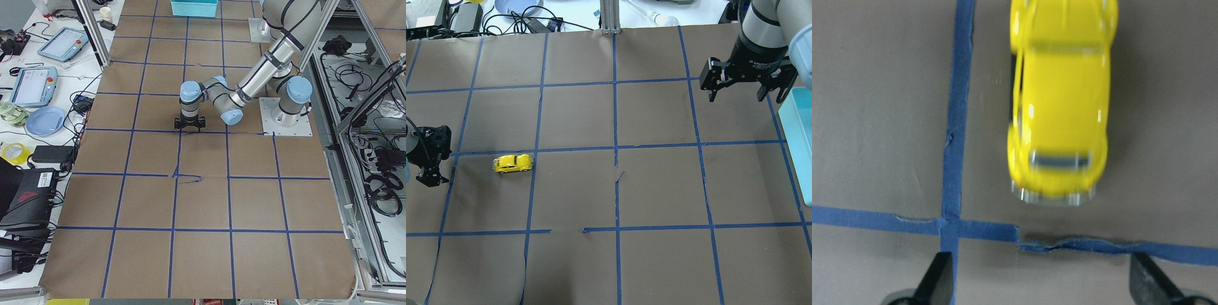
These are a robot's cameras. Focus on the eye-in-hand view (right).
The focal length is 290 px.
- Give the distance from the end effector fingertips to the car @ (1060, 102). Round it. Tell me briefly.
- 9 cm.
